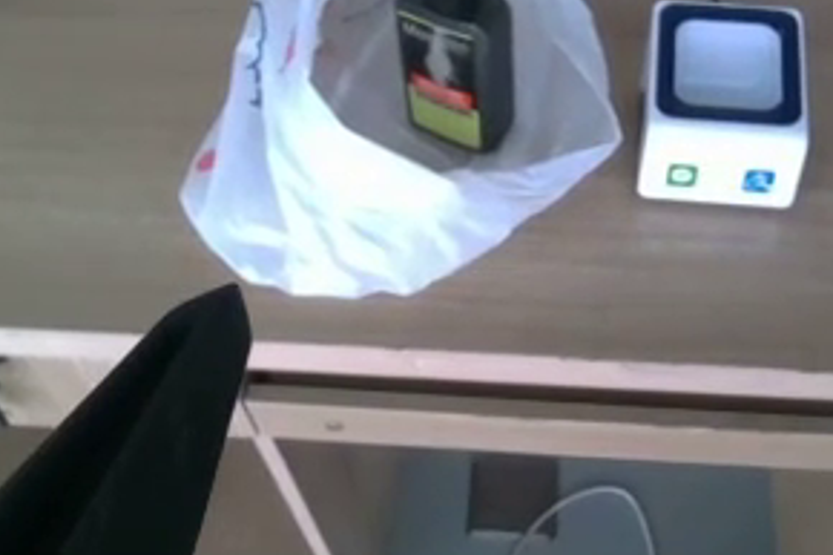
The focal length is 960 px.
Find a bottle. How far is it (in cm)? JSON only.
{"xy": [449, 7], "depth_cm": 52.1}
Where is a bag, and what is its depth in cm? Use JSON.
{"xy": [340, 205], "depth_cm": 47.1}
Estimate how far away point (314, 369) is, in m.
0.538
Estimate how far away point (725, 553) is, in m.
1.195
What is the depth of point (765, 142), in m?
0.542
